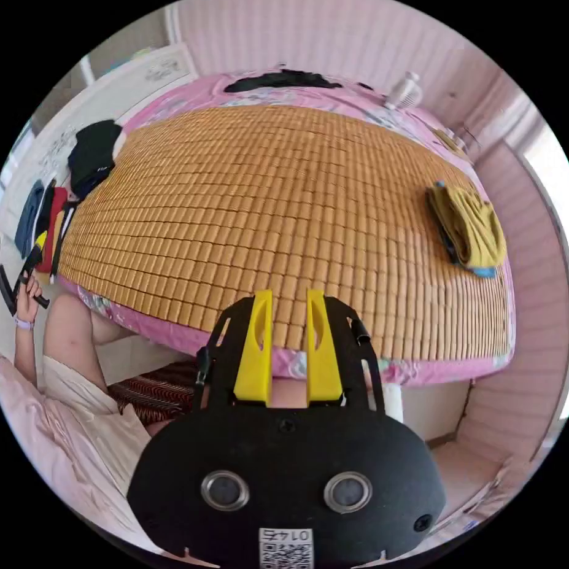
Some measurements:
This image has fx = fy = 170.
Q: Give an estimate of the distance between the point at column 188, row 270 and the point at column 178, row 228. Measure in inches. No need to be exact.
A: 4
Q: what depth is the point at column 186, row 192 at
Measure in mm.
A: 331
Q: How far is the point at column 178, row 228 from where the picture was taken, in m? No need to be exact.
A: 0.31
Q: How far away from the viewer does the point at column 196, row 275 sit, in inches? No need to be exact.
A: 11
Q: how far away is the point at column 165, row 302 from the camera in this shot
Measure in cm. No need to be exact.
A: 27
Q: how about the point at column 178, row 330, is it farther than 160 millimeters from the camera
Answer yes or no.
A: Yes.
